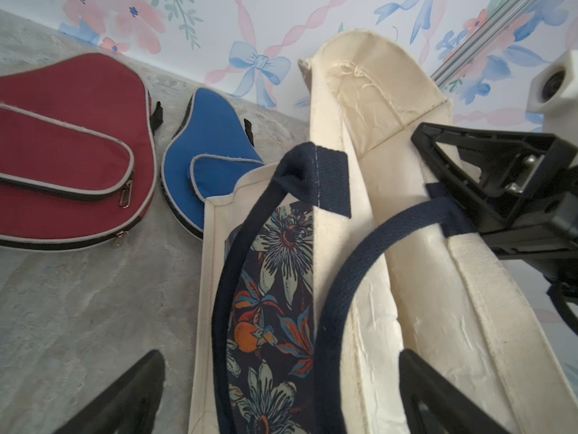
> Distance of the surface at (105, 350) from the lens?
The camera is 21.8 cm from the surface at (105, 350).
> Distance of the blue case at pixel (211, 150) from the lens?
The camera is 36.9 cm from the blue case at pixel (211, 150).
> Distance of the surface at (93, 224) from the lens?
The camera is 23.5 cm from the surface at (93, 224).
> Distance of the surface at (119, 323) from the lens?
The camera is 23.4 cm from the surface at (119, 323).
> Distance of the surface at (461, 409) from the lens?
The camera is 6.4 cm from the surface at (461, 409).
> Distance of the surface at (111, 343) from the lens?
The camera is 22.3 cm from the surface at (111, 343).
